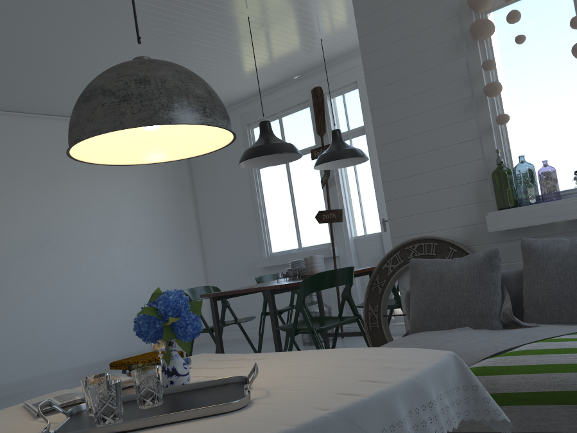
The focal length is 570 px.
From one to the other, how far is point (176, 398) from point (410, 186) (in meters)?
2.95

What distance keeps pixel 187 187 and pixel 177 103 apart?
26.3 feet

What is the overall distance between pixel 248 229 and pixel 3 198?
343 centimetres

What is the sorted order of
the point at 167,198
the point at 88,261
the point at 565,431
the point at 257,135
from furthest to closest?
the point at 167,198 → the point at 257,135 → the point at 88,261 → the point at 565,431

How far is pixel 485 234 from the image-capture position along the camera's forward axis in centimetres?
397

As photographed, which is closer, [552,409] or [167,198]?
[552,409]

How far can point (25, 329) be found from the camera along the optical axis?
7.43m

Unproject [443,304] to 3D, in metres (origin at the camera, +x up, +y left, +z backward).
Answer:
(-0.54, -0.95, -3.46)

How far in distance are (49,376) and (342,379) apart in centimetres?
684

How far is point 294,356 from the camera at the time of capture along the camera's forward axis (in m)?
2.34

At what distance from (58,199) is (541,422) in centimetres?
723

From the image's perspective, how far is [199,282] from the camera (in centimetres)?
960

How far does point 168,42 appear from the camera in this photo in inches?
248

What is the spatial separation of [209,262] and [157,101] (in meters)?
7.95

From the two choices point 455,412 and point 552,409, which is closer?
point 455,412

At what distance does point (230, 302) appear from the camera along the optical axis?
367 inches

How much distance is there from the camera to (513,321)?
3272 millimetres

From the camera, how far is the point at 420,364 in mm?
1824

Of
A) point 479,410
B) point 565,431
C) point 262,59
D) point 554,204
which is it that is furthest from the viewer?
point 262,59

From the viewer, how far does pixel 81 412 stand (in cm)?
185

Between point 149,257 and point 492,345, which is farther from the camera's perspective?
point 149,257

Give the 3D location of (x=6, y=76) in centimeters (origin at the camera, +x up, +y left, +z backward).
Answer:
(158, 320, -658)

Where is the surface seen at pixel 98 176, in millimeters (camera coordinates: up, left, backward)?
(596, 2833, -8580)
